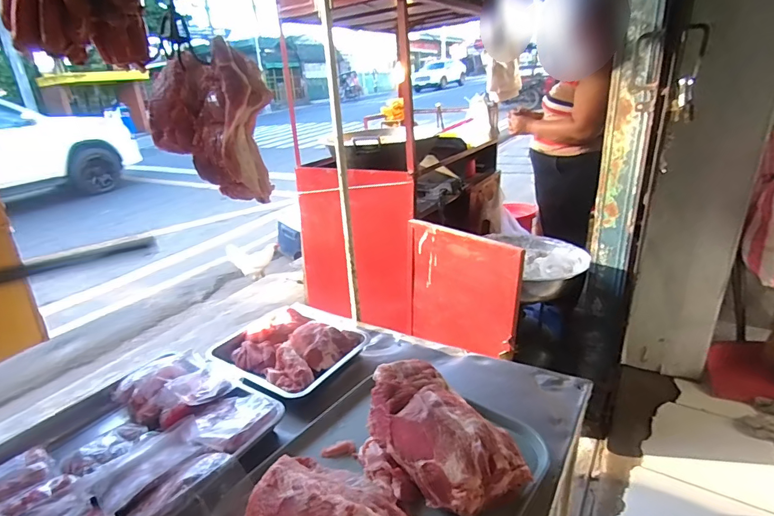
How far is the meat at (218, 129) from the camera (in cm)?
68.0
